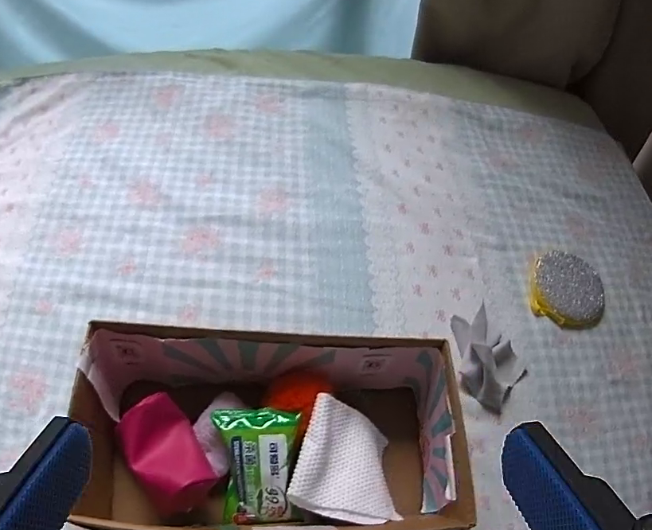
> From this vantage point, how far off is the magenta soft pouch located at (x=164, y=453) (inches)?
Around 14.7 inches.
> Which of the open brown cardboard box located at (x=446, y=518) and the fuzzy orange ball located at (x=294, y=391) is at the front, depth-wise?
The open brown cardboard box, it seems.
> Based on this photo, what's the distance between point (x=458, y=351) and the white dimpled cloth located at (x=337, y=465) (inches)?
Looks like 8.2 inches.
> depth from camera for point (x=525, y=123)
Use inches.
Its depth is about 31.1 inches.
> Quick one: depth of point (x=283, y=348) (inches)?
Around 16.5 inches.
